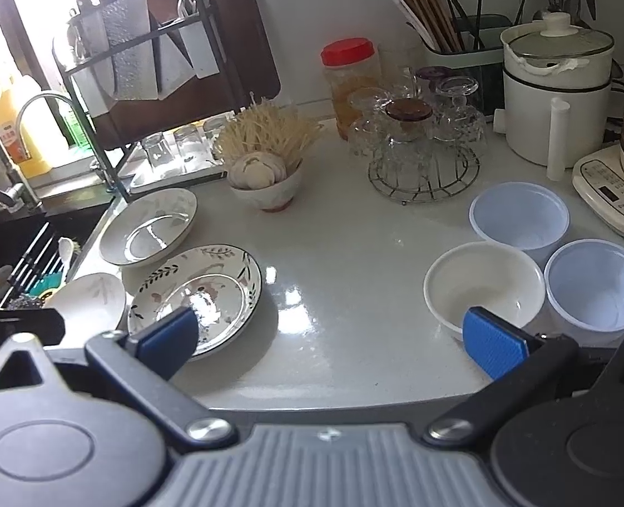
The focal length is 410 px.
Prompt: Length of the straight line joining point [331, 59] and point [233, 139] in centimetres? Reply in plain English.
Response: Around 21.9 cm, point to point.

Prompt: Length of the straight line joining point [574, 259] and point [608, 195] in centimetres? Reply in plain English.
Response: Around 12.8 cm, point to point.

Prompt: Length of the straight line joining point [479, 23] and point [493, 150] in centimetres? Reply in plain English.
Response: Around 23.4 cm, point to point.

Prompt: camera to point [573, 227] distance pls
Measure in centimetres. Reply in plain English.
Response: I'd estimate 44.7 cm.

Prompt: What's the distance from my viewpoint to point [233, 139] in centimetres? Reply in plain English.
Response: Estimated at 59.9 cm.

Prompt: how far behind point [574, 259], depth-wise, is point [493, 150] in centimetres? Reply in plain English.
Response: Roughly 22.2 cm farther from the camera.

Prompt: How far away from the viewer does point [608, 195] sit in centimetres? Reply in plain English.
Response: It's about 41.8 cm away.

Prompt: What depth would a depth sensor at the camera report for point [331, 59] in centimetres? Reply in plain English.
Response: Point [331, 59] sits about 63.7 cm away.

